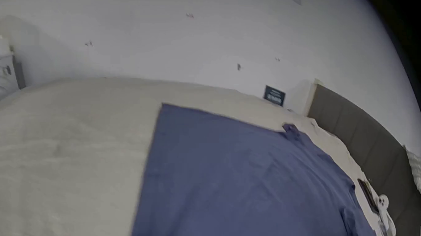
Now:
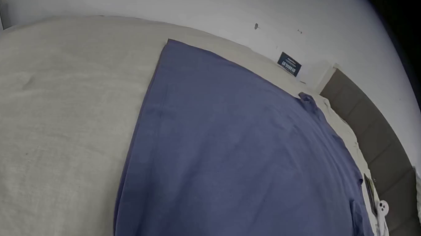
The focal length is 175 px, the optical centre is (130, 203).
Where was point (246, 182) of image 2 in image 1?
[224, 218]
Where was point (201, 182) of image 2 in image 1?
[188, 222]
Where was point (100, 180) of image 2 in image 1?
[119, 226]
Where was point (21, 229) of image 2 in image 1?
out of view
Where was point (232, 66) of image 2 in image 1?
[217, 119]
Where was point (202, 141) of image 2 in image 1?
[188, 192]
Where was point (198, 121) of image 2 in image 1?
[185, 178]
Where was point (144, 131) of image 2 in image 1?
[147, 190]
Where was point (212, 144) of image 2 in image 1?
[196, 194]
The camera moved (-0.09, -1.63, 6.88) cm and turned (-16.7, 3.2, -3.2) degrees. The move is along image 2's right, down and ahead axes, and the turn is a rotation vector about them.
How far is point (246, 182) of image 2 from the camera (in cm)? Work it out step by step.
Match in image 1: (224, 218)
Lens distortion: too large to triangulate
Estimated depth ≈ 14.9 cm
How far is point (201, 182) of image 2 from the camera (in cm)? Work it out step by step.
Match in image 1: (188, 222)
Lens distortion: small
Without the rotation = (188, 222) rotated by (16.7, -3.2, 3.2) degrees = (178, 174)
Parallax in x = 178 − 201 = -23 px
Pixels from centre = 178 − 130 = 48 px
Depth = (focal length × move right − pixels from centre × move ahead) ÷ parallax = (175 × (-0.09) − 48 × 6.88) ÷ (-23) = (-15.75 − 330.24) ÷ (-23) = -345.99 ÷ (-23) = 15.0 cm
